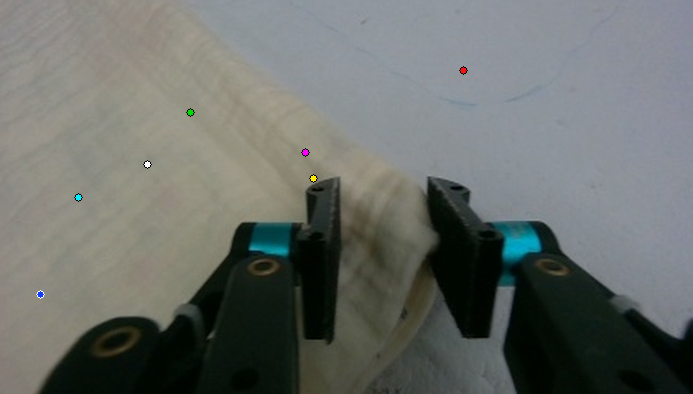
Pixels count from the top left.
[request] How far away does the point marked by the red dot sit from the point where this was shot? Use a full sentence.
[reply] The picture puts the point marked by the red dot at a depth of 13.7 cm.
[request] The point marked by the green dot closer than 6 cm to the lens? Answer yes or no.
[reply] no
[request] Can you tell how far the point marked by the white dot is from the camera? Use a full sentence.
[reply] The depth of the point marked by the white dot is 12.9 cm.
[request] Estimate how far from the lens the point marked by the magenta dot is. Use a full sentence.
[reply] The camera sees the point marked by the magenta dot at a depth of 10.4 cm.
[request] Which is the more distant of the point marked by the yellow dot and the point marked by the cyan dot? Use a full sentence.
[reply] Comparing the point marked by the yellow dot with the point marked by the cyan dot, the object at greater depth is the point marked by the cyan dot.
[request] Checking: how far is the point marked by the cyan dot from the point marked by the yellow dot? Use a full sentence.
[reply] The 3D distance between the point marked by the cyan dot and the point marked by the yellow dot comes to 8.9 cm.
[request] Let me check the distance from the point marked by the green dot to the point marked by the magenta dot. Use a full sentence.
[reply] In the real scene, the point marked by the green dot and the point marked by the magenta dot are separated by 6.1 cm, point to point.
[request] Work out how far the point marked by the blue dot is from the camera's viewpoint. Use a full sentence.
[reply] The point marked by the blue dot has a depth from the camera of 11.1 cm.
